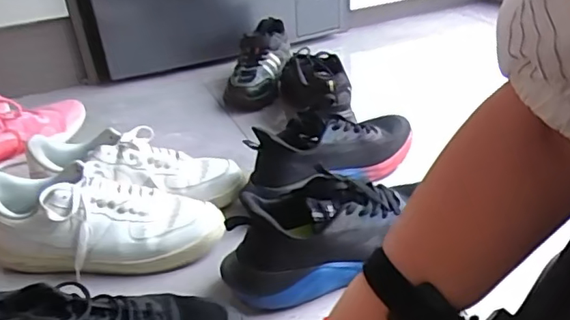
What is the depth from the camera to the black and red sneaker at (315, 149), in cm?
83.3
